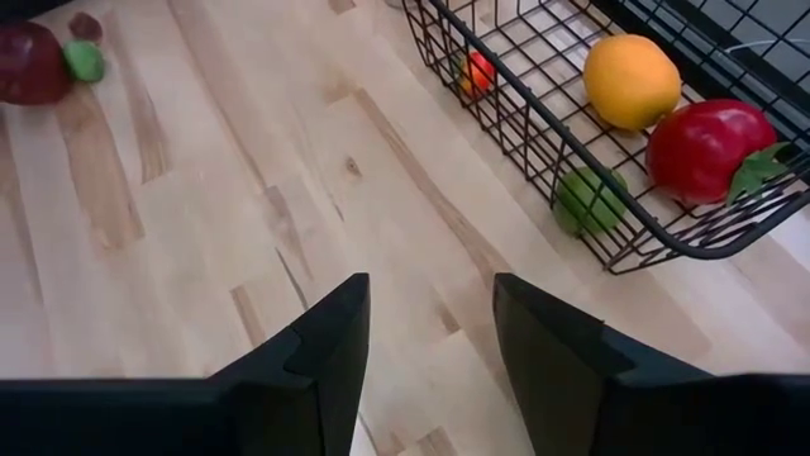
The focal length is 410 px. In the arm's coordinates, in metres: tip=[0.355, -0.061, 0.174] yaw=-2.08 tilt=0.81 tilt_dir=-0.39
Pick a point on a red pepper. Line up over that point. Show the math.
Red pepper: pixel (709, 145)
Going straight down, the gripper lands at: (452, 369)
Offset right in the picture ≈ 0.165 m
Offset up in the picture ≈ 0.122 m
Picture right, in the arm's axes = (cos(yaw), sin(yaw)) = (cos(-2.08), sin(-2.08)) = (-0.487, -0.873)
Picture up, in the arm's axes = (-sin(yaw), cos(yaw)) = (0.873, -0.487)
Move = offset right × picture right + offset up × picture up = 0.165 × (-0.487, -0.873) + 0.122 × (0.873, -0.487) = (0.026, -0.203) m
Goal = tip + move = (0.355, -0.061) + (0.026, -0.203) = (0.381, -0.264) m
Length of the move = √(0.026² + (-0.203)²) = 0.205 m
Lined up before the move (within 0.02 m)? 0.205 ≥ 0.02, so no
